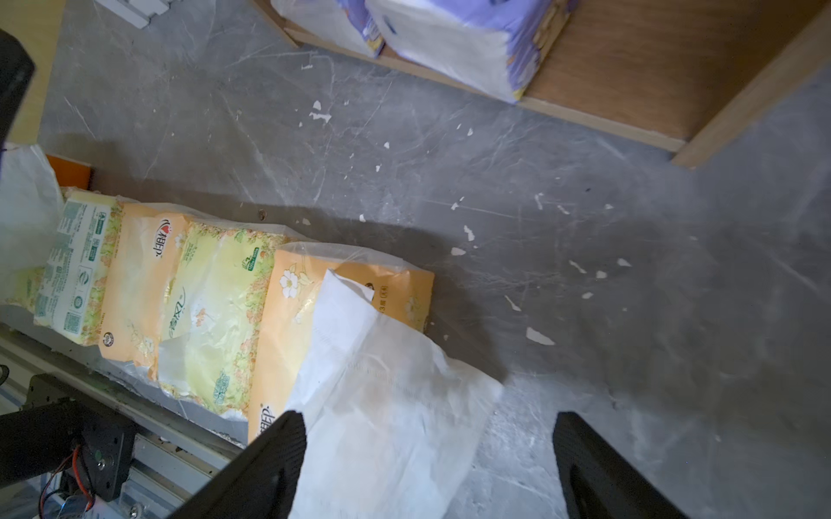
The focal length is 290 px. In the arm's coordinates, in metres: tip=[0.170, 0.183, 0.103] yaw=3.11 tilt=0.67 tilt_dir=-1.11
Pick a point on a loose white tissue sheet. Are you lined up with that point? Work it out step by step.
Loose white tissue sheet: at (386, 405)
Where the gripper would land, going straight down: (480, 364)
Offset right in the picture ≈ -0.038 m
Offset up in the picture ≈ -0.012 m
Picture right, in the arm's axes = (cos(yaw), sin(yaw)) = (cos(3.11), sin(3.11)) = (-1.000, 0.032)
Picture up, in the arm's axes = (-sin(yaw), cos(yaw)) = (-0.032, -1.000)
Move = offset right * picture right + offset up * picture up = -0.038 * (-1.000, 0.032) + (-0.012) * (-0.032, -1.000) = (0.038, 0.011) m
Target = tip + move = (0.170, 0.183) + (0.038, 0.011) = (0.208, 0.194) m
Distance to move = sqrt(0.038^2 + 0.011^2) = 0.040 m
Lined up (within 0.02 m)? 0.040 >= 0.02, so no
